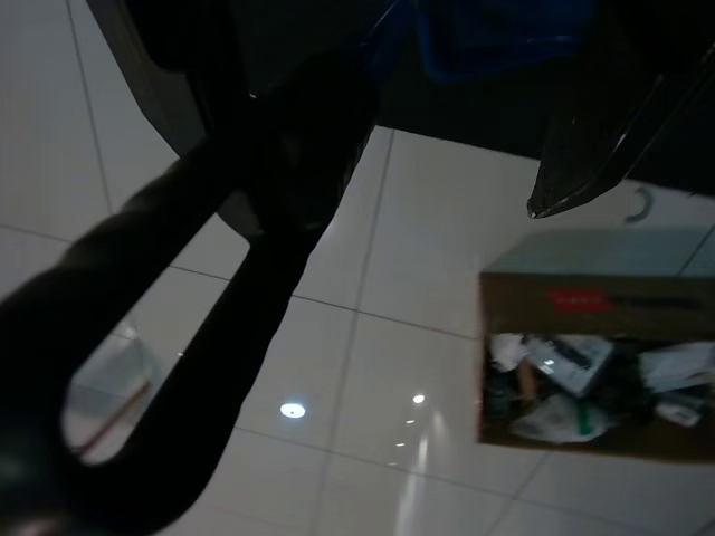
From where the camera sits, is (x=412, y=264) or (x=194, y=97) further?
(x=412, y=264)

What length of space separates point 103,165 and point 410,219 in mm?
598

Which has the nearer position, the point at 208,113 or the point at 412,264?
the point at 208,113

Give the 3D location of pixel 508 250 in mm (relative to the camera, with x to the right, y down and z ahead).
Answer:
(276, -44, 825)

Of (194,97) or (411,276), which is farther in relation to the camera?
(411,276)

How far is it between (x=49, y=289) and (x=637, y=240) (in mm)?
904

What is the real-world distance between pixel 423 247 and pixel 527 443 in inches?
16.85

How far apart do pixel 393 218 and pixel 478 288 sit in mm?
221

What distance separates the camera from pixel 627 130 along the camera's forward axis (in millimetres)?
71

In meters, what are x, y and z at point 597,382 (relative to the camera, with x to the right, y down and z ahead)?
(0.404, 0.185, 0.755)

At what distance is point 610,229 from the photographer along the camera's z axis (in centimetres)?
78.1

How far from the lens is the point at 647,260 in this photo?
2.637ft

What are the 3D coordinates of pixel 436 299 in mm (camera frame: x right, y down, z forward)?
(156, 52, 911)

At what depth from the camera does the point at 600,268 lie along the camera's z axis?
0.822 metres

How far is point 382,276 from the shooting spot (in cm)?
90.1

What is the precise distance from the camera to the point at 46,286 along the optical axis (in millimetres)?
62

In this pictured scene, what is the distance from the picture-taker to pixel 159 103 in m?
0.075

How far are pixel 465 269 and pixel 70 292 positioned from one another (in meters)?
0.835

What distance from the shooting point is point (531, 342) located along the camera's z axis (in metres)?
0.772

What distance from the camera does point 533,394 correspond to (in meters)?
0.832

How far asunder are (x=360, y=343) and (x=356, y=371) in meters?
0.092
